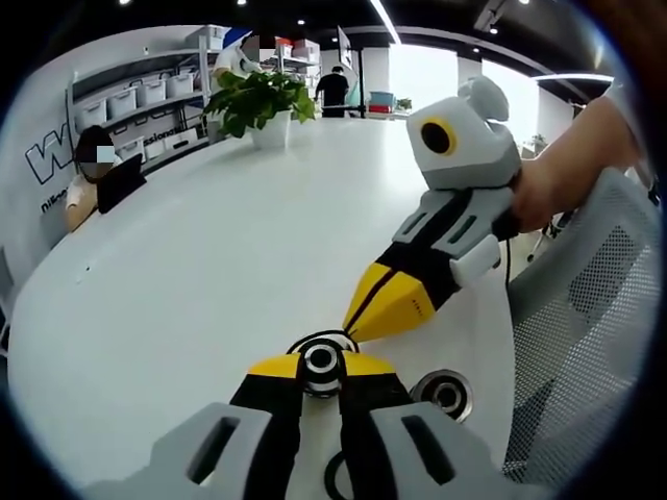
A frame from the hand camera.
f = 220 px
**Where in the image do you see a small metal wheel, and how far from the camera (in m)?**
<321, 357>, 0.126 metres

**Do you think the point at <316, 285> or the bare metal wheel at <446, 391> is closer to the camera? Answer in a sentence.**
The closer one is the bare metal wheel at <446, 391>.

**Where along the depth axis is the point at <328, 161>, counting from the camera, in m? Tell me briefly.**
About 0.490 metres from the camera.

**In this picture, how far from the camera is the point at <286, 216>, in m? Answer in a sentence.**
It's 0.295 metres away.

